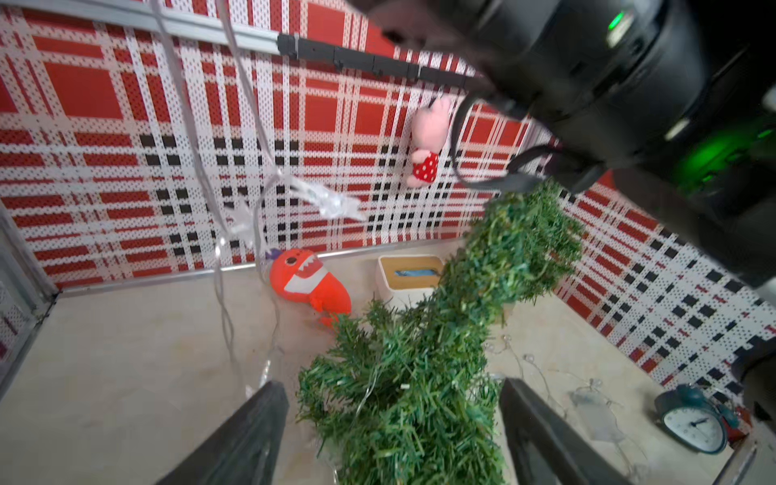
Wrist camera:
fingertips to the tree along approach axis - 0.078 m
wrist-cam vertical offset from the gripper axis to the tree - 0.114 m down
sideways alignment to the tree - 0.004 m to the right
